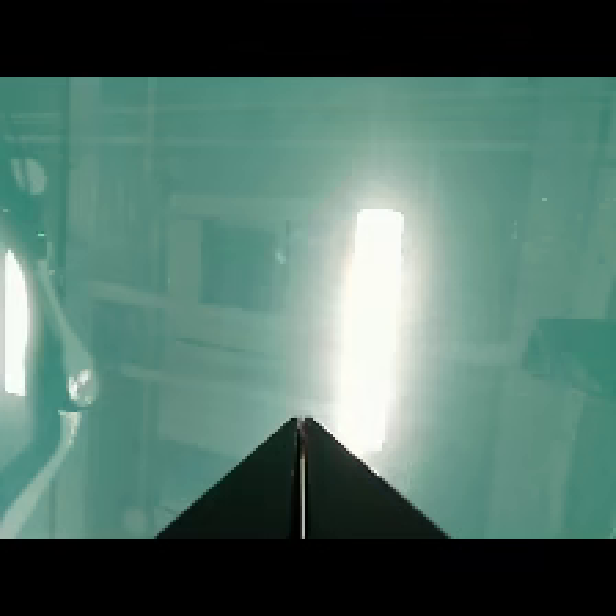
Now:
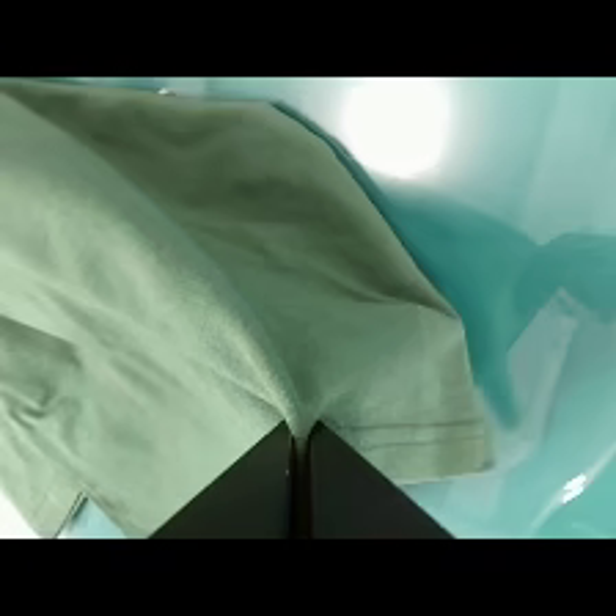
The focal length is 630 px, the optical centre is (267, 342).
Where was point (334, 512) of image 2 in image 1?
on the gripper
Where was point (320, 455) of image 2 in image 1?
on the gripper
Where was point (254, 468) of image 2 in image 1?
on the gripper
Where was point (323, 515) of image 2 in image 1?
on the gripper
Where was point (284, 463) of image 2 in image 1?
on the gripper
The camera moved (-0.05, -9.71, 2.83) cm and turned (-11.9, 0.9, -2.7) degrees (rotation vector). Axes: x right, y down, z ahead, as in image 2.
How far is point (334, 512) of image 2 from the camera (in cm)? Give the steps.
Match in image 1: it moves with the camera, so can't triangulate
Depth ≈ 11.5 cm
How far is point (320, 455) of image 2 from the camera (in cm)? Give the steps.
Match in image 1: it moves with the camera, so can't triangulate
Depth ≈ 14.2 cm
